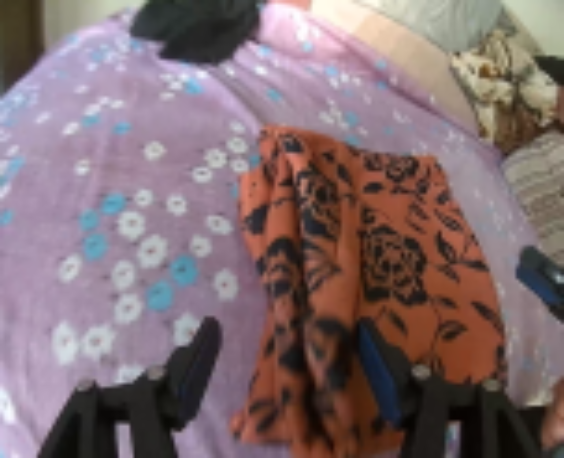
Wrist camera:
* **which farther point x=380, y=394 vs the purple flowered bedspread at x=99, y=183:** the purple flowered bedspread at x=99, y=183
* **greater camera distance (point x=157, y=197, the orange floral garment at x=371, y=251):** point x=157, y=197
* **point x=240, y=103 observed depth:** 12.5in
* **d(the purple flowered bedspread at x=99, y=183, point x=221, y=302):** 6.5in
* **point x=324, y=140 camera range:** 9.0in
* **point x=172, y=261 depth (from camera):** 7.1in
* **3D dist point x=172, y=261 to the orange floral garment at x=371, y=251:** 5.8in
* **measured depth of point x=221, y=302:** 6.9in
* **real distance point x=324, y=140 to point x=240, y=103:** 6.2in
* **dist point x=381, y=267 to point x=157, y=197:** 7.6in
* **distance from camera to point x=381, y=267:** 6.9in
